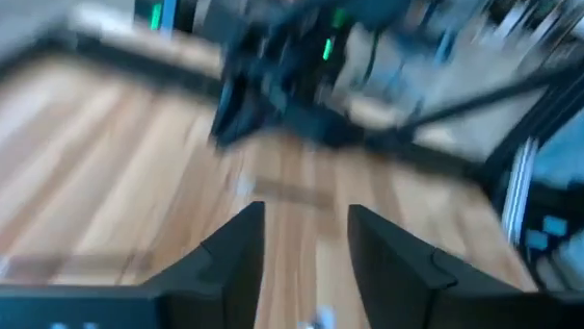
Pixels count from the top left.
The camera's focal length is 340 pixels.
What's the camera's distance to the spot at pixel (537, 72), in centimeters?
48.0 centimeters

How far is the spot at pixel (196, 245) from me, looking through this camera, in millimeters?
323 millimeters

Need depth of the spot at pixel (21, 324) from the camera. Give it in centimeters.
3.4 centimeters

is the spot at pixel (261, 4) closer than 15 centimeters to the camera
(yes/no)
No

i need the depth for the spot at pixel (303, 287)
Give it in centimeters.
32.8 centimeters

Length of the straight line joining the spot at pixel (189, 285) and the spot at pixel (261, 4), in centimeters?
23.5 centimeters

